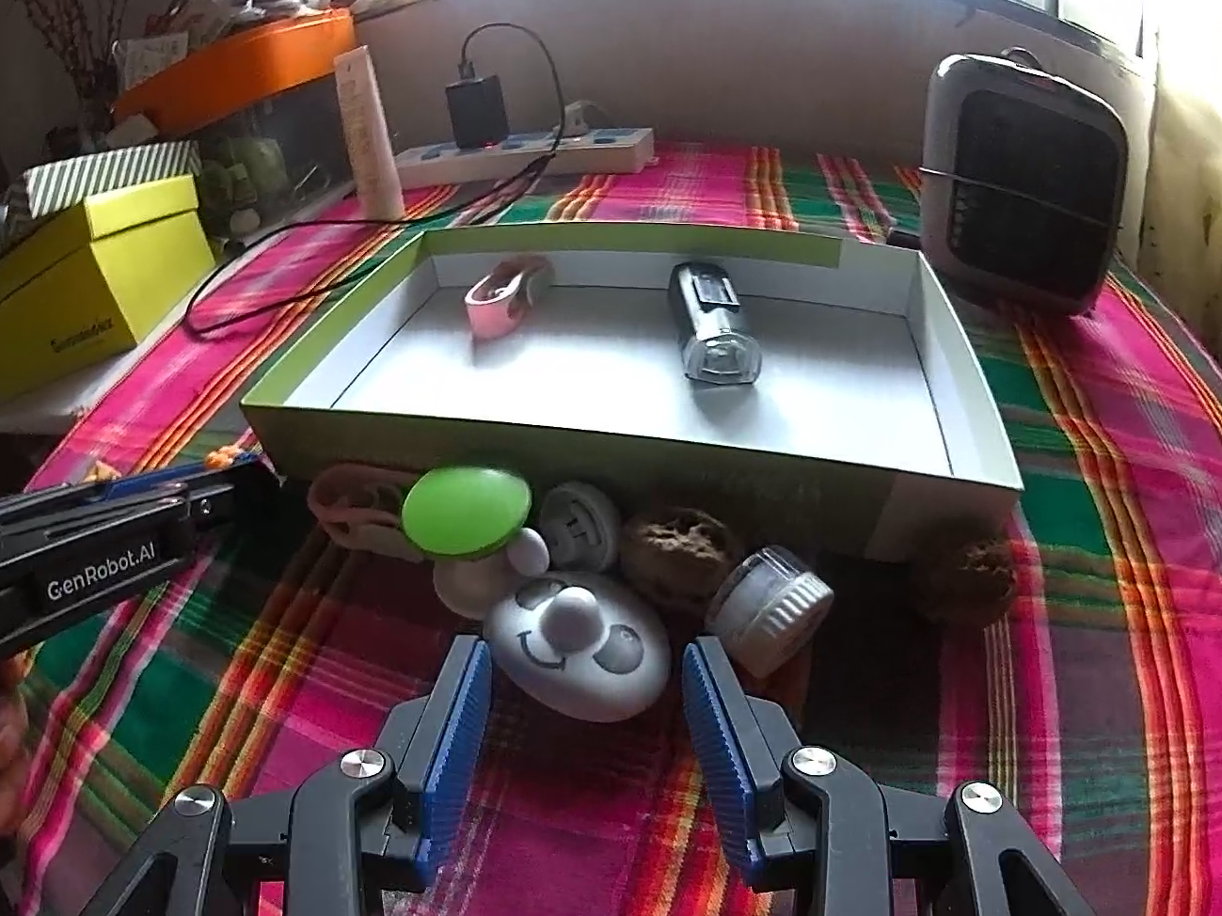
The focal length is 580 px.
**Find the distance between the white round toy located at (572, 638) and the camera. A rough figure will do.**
Roughly 12 cm.

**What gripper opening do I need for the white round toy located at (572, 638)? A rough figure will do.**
Roughly 4 cm.

